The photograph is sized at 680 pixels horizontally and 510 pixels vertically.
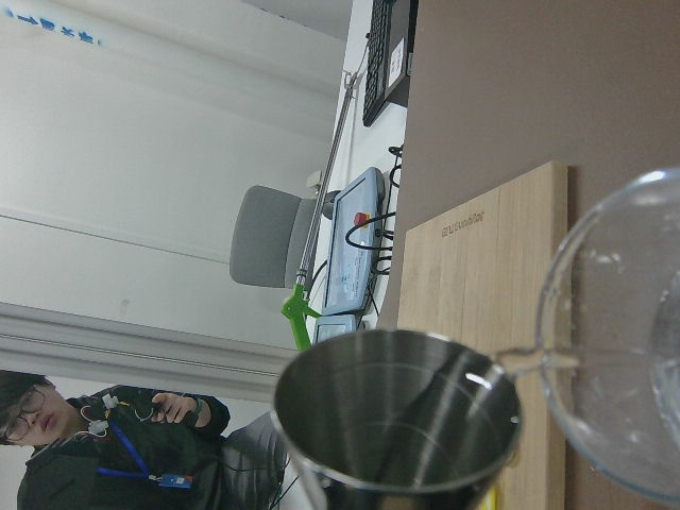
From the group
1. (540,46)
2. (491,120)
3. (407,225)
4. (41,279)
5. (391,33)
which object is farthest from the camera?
(41,279)

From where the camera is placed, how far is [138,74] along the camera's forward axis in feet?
8.031

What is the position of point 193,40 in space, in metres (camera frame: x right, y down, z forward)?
(-0.679, -1.005, 2.285)

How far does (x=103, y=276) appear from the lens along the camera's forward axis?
2.296 meters

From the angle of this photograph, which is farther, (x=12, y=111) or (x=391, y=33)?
(x=12, y=111)

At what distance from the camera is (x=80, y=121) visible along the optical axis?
2.330 meters

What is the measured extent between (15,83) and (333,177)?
1805mm

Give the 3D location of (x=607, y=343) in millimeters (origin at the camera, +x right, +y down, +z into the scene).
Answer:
(65, 21, 121)

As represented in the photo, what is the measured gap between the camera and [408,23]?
2.951 feet

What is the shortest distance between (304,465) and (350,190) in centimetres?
96.9

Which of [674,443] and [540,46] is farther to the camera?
[540,46]

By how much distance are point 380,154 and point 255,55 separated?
1548 millimetres

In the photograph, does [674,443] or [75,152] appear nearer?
[674,443]

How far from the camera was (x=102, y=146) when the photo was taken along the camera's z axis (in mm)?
2357

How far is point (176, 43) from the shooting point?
232.9 centimetres

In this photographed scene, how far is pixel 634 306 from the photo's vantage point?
12.0 cm

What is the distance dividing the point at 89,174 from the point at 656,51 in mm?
2440

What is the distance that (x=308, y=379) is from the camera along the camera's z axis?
21.7 cm

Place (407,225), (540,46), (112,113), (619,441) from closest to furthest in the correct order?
(619,441) → (540,46) → (407,225) → (112,113)

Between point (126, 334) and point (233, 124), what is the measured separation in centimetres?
225.6

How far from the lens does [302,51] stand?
90.68 inches

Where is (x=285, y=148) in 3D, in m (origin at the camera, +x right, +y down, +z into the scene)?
(-0.302, -0.599, 2.699)

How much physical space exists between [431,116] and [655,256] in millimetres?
565
